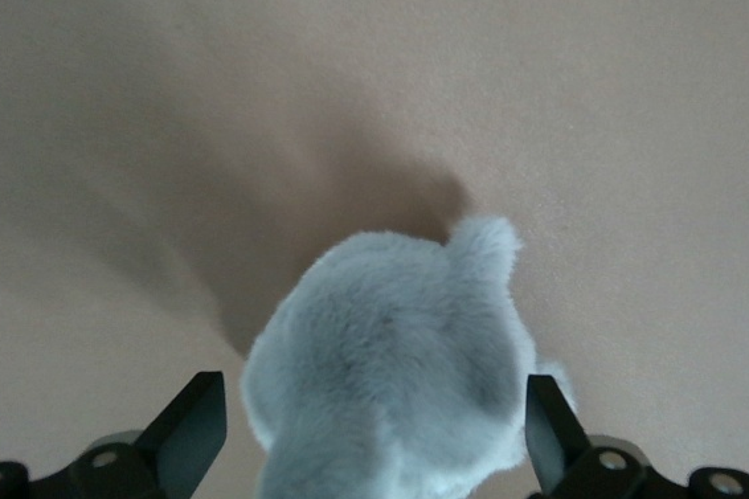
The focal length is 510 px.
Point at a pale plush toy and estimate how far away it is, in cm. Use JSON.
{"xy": [384, 379], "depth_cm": 14.1}
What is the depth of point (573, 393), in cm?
22.2
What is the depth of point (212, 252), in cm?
17.6
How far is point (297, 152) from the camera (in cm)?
16.9
